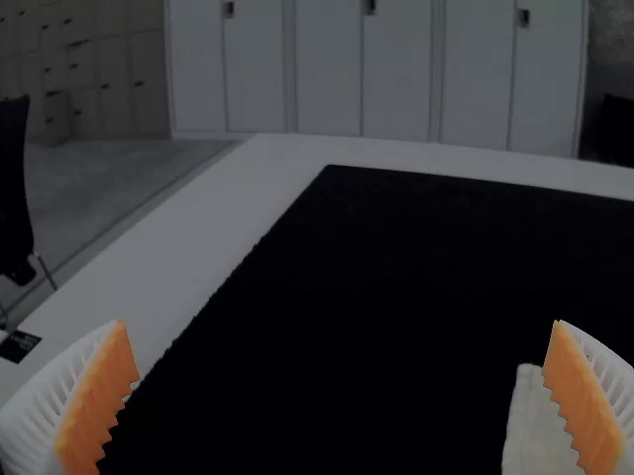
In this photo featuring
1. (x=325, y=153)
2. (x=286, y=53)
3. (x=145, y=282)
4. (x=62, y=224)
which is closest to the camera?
(x=145, y=282)

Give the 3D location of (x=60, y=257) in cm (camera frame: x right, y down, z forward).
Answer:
(-139.6, 5.2, 233.9)

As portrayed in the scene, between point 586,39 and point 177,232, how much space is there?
9.934ft

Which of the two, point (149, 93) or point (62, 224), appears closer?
point (62, 224)

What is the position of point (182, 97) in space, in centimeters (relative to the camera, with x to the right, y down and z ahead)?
(-115.7, -106.4, 359.8)

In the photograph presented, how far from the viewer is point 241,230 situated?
2.405ft

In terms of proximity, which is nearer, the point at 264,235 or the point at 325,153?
the point at 264,235

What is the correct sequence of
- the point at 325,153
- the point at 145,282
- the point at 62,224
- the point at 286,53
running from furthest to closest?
the point at 286,53
the point at 62,224
the point at 325,153
the point at 145,282

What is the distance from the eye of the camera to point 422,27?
120.89 inches

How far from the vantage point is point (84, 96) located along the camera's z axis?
3.699m

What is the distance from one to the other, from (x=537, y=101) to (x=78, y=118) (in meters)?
3.430

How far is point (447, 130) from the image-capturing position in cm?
334.4

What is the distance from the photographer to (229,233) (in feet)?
2.386

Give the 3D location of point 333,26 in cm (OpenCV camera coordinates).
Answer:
(-7.8, -139.1, 318.7)

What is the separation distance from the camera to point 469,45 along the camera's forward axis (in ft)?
10.023

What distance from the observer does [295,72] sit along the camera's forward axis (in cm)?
337.1

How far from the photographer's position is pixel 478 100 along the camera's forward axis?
320.9 centimetres

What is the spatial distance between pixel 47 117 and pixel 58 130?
0.608 ft

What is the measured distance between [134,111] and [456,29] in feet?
7.759

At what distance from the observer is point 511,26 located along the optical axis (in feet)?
9.625

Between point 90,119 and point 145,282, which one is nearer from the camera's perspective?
point 145,282

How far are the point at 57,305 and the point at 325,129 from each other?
3.081m

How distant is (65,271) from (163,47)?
1.930 meters
